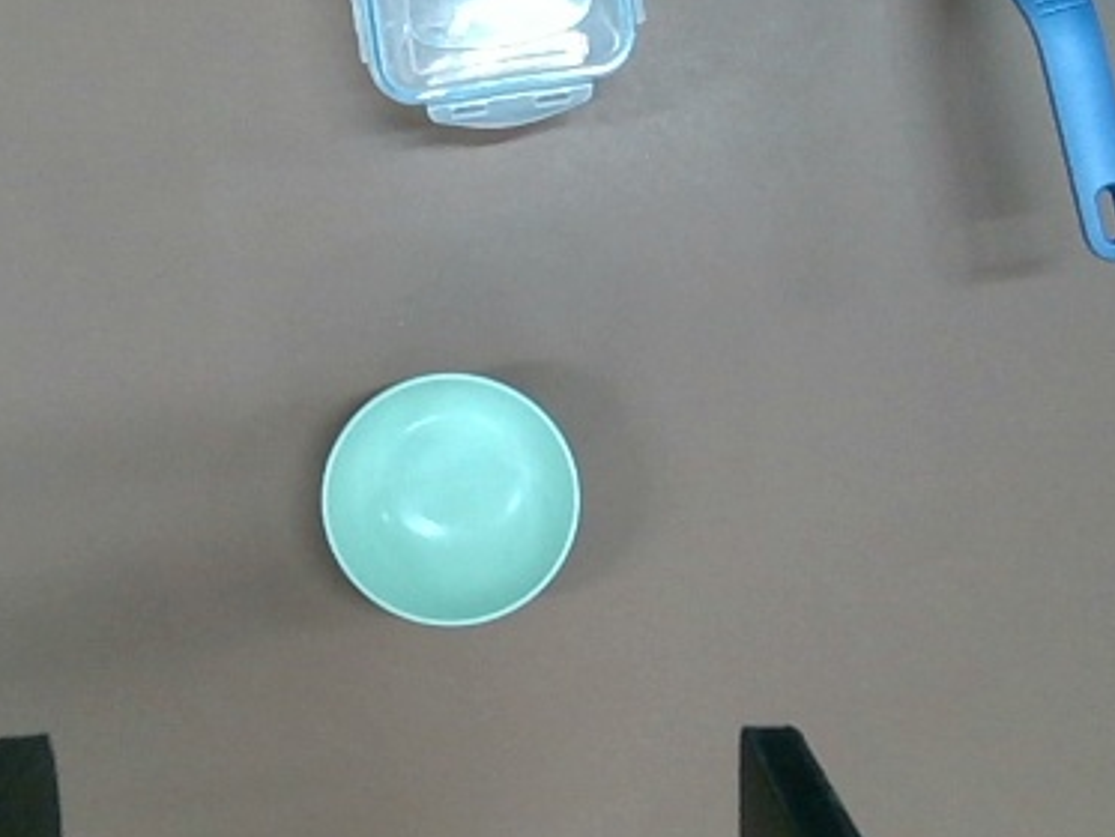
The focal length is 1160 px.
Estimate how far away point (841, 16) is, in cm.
62.5
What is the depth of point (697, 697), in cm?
65.9
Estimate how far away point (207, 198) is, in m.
0.633
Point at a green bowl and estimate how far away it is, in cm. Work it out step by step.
Position in the image: (452, 491)
Edges: (324, 500), (578, 500)
Apparent span = 578 - 324 = 254 px
Physical span ≈ 13.7 cm
Distance = focal length × physical span / apparent span = 1160 × 13.7 / 254 = 62.6 cm
